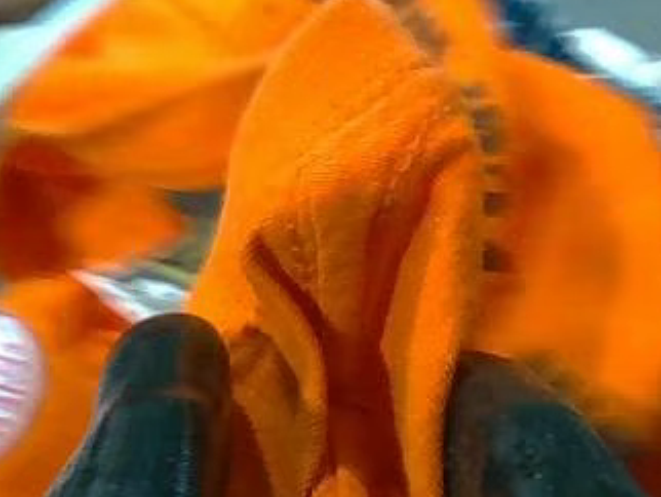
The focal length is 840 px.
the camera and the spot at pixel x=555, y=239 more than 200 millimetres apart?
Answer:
no
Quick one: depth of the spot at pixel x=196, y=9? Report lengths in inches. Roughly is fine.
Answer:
10 inches
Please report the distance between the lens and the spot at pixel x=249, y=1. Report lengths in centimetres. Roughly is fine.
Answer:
24 centimetres
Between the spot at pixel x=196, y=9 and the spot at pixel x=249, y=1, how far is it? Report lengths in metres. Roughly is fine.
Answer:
0.02 metres
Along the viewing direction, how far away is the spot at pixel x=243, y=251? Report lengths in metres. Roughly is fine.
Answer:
0.09 metres
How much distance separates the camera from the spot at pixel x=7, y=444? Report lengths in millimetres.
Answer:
161 millimetres
